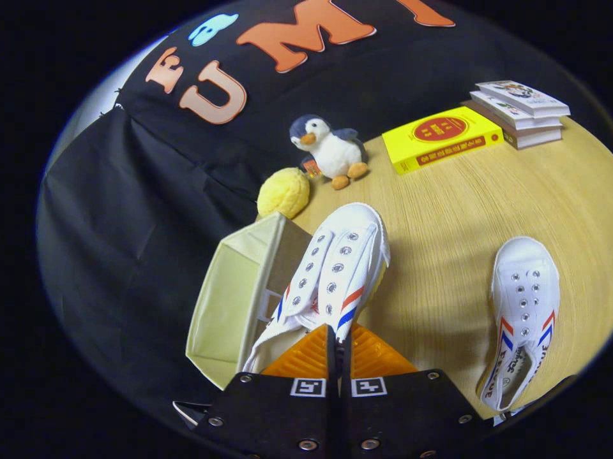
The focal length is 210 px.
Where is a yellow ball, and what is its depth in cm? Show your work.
Pixel: (283, 191)
Edges: (258, 194), (310, 194)
Span in pixels = 310 - 258 = 52 px
True span: about 13.8 cm
Depth = focal length * true span / span in pixels = 210 * 13.8 / 52 = 55.7 cm
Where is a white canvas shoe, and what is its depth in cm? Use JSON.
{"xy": [338, 268], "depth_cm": 14.6}
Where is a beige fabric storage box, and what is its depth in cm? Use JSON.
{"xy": [229, 306], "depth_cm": 33.3}
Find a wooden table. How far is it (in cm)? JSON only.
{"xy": [465, 210], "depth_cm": 28.0}
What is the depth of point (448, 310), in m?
0.222
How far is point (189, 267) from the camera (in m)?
0.731
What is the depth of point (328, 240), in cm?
16.9
